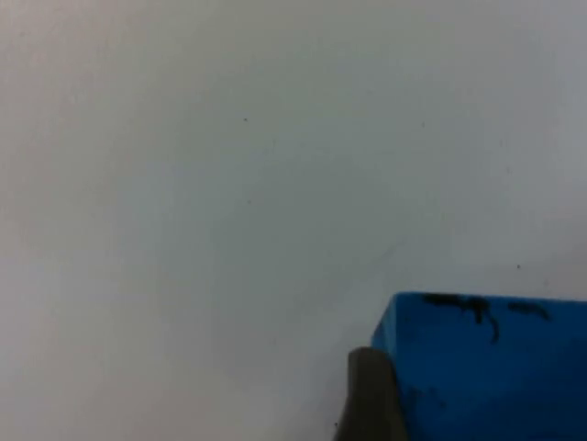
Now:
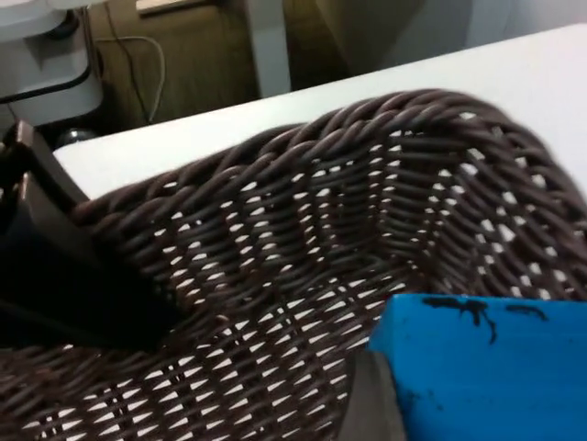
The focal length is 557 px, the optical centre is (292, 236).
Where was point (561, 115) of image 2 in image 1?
out of view
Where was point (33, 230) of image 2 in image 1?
out of view
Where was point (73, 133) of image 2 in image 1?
out of view
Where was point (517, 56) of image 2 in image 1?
out of view
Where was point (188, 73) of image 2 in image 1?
out of view
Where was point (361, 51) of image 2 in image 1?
out of view
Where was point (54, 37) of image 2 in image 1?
out of view
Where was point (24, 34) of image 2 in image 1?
out of view
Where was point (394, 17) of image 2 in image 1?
out of view
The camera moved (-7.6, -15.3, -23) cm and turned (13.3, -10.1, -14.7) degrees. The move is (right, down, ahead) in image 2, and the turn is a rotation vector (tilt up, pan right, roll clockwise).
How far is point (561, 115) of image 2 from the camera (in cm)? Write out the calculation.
Same point in image 1: out of view, so can't triangulate
Depth ≈ 59.3 cm
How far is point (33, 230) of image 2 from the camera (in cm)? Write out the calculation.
Same point in image 1: out of view, so can't triangulate
Depth ≈ 15.5 cm
